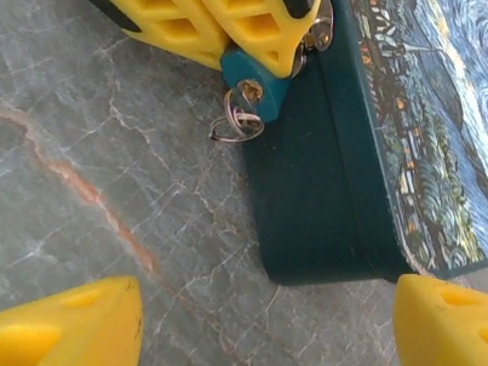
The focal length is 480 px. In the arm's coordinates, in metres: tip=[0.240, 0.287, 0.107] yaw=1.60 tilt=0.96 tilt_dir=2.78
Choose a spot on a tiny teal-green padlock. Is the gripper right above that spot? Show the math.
Tiny teal-green padlock: at (245, 73)
Going straight down, the gripper lands at: (144, 309)
Error right in the picture ≈ 0.003 m
Error up in the picture ≈ 0.060 m
Picture right, in the arm's axes = (cos(yaw), sin(yaw)) = (cos(1.60), sin(1.60)) = (-0.029, 1.000)
Picture up, in the arm's axes = (-sin(yaw), cos(yaw)) = (-1.000, -0.029)
Move = error right × picture right + error up × picture up = 0.003 × (-0.029, 1.000) + 0.060 × (-1.000, -0.029) = (-0.060, 0.001) m
Goal = tip + move = (0.240, 0.287) + (-0.060, 0.001) = (0.180, 0.288) m
Distance to move = √((-0.060)² + 0.001²) = 0.060 m
Lined up (within 0.02 m)? 0.060 ≥ 0.02, so no
